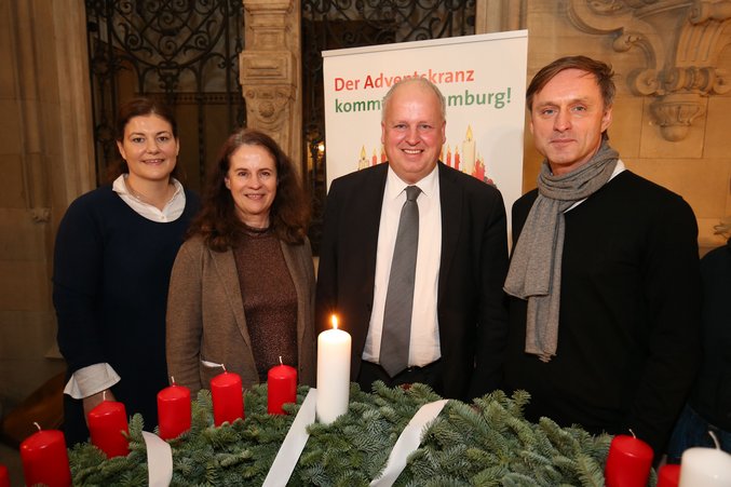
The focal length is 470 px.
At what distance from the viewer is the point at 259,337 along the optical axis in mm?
1628

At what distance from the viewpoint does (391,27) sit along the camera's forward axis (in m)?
3.56

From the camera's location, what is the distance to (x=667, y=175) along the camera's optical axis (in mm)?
3084

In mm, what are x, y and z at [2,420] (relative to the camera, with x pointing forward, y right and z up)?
(3537, -2730, -1333)

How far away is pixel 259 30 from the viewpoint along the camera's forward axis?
3289 mm

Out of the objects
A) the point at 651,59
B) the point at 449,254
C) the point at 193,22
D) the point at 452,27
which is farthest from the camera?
the point at 193,22

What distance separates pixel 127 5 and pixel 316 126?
1759 mm

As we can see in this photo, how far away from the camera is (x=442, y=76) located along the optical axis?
8.16 ft

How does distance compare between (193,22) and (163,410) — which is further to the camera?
(193,22)

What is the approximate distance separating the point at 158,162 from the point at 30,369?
301 cm

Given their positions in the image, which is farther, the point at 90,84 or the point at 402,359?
the point at 90,84

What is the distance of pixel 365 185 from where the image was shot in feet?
5.85

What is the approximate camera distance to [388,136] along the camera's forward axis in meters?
1.68

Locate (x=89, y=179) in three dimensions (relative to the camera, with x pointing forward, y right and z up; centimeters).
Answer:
(378, -222, 51)

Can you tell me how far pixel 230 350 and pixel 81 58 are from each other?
3.24 m

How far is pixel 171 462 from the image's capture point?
0.74 metres

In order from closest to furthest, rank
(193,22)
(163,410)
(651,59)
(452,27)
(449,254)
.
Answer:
(163,410)
(449,254)
(651,59)
(452,27)
(193,22)

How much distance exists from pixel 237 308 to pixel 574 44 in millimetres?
2760

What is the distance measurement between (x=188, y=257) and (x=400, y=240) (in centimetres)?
73

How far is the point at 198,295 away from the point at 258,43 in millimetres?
2322

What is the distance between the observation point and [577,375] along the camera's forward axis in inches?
54.5

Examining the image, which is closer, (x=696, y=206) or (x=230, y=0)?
(x=696, y=206)

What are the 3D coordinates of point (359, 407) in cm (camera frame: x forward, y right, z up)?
(90, -1, -31)
